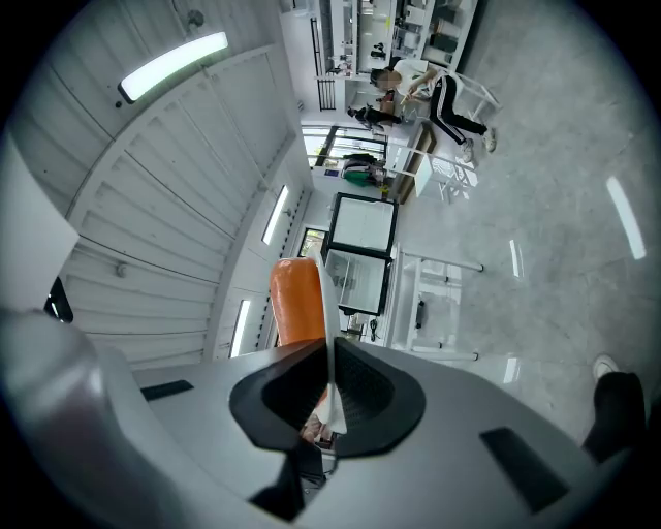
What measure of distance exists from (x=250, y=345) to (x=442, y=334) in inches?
143.35

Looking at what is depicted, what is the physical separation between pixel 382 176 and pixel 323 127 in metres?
2.864

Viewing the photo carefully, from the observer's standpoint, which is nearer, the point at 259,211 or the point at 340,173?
the point at 259,211

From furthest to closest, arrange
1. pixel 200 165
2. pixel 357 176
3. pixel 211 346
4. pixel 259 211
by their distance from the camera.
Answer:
pixel 357 176
pixel 259 211
pixel 211 346
pixel 200 165

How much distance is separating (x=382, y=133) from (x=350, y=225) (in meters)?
6.370

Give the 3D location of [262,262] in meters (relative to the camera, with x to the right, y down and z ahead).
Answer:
(-1.507, -0.012, 3.156)

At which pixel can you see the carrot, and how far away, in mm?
(296, 300), 117 mm

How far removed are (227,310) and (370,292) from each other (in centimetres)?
234.1

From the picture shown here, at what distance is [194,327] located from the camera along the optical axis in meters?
1.578

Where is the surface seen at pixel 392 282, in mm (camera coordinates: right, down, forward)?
(387, 124, 969)

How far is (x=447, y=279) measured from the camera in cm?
142.5

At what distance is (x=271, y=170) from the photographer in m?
2.569

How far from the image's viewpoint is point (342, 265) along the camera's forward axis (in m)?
1.290

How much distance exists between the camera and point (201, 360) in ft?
5.445

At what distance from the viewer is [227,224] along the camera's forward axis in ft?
6.500

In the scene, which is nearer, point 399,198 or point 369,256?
point 369,256

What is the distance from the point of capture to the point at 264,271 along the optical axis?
3.311 metres

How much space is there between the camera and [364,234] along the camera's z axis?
104.7 centimetres

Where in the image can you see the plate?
(327, 310)
